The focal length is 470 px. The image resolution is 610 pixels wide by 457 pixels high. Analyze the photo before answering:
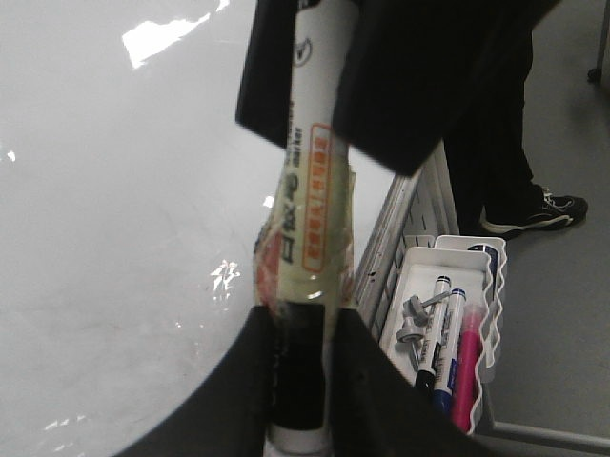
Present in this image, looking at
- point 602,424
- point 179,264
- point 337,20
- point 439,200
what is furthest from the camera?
point 602,424

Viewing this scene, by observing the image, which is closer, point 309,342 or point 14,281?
point 309,342

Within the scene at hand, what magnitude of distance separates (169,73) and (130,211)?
11.0 cm

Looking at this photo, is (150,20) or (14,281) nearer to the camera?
(14,281)

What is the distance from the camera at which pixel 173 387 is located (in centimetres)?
20.3

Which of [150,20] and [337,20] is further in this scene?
[150,20]

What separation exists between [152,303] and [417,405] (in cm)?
16.8

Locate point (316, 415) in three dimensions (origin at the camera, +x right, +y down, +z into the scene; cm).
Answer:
(0.3, 4.7, 10.8)

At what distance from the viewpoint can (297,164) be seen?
10.6 centimetres

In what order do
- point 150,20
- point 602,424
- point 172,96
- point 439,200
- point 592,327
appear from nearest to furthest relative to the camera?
point 172,96
point 150,20
point 439,200
point 602,424
point 592,327

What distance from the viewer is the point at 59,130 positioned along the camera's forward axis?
23.9 cm

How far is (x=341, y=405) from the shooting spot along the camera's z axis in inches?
3.64

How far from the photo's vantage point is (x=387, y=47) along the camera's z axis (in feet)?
0.280

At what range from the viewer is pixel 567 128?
5.979 feet

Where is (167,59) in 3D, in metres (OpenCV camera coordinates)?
(-0.090, -0.098, 0.308)

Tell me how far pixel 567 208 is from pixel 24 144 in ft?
5.196

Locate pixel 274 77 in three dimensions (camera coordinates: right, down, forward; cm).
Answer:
(-0.8, -3.3, 11.7)

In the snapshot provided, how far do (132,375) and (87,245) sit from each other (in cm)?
6.3

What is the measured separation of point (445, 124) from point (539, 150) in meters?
1.889

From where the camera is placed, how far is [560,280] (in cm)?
134.8

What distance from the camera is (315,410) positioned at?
10.7 cm

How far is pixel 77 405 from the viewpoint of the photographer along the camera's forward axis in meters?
0.181

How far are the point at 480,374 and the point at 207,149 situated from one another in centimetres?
29.9
